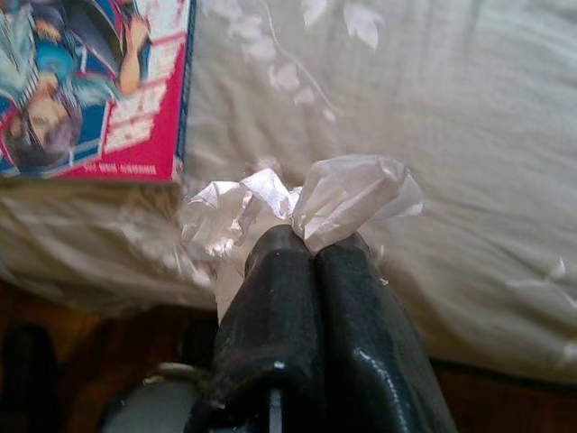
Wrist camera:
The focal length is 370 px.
<question>What is the Euclidean distance between point <172, 256> and point <68, 162> in inches?</question>
<answer>3.8 inches</answer>
<question>depth of point <169, 109>
Report lengths in inches.</question>
<answer>10.3 inches</answer>
<question>depth from camera for point <172, 256>
Report lengths in inches.</question>
<answer>10.6 inches</answer>
<question>Estimate depth: point <245, 282>. Report lengths in inches.</question>
<answer>2.6 inches</answer>
